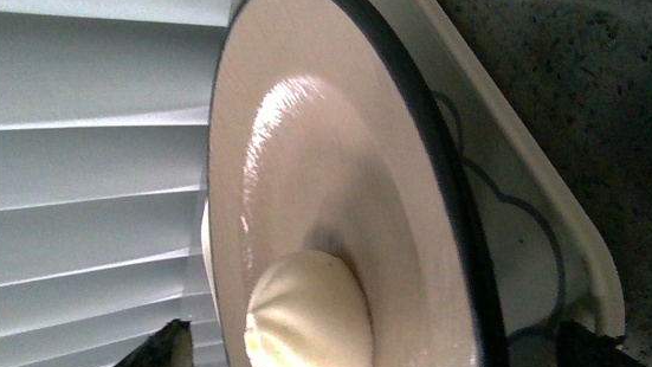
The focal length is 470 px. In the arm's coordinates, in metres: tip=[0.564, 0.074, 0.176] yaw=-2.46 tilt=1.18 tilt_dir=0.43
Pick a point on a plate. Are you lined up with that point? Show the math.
Plate: pixel (333, 158)
Going straight down, the gripper lands at: (550, 294)
Error right in the image ≈ -0.078 m
Error up in the image ≈ 0.025 m
Image right, in the arm's axes = (cos(yaw), sin(yaw)) = (cos(-2.46), sin(-2.46)) = (-0.777, -0.630)
Image up, in the arm's axes = (-sin(yaw), cos(yaw)) = (0.630, -0.777)
Move = error right * image right + error up * image up = -0.078 * (-0.777, -0.630) + 0.025 * (0.630, -0.777) = (0.076, 0.030) m
Target = tip + move = (0.564, 0.074) + (0.076, 0.030) = (0.640, 0.104) m
Length of the move = sqrt(0.076^2 + 0.030^2) = 0.082 m
Lined up (within 0.02 m)? 0.082 >= 0.02, so no
